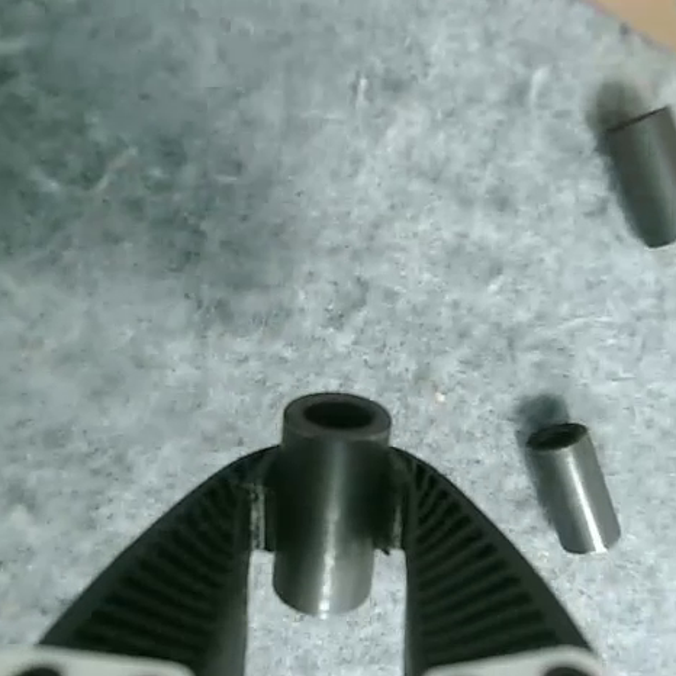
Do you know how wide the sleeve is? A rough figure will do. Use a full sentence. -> The width across the sleeve works out to 24 mm.
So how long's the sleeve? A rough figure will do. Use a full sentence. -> The longest visible dimension of the sleeve is 40 mm.
